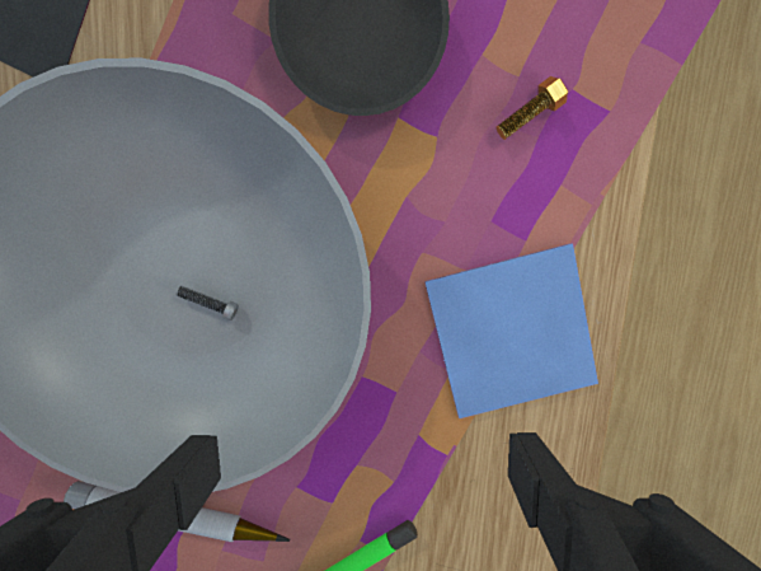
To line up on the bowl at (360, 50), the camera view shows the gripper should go up.
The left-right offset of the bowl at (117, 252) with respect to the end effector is 5.1 in to the left.
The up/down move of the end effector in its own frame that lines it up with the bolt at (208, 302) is 0.9 in up.
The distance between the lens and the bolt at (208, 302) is 8.9 in.
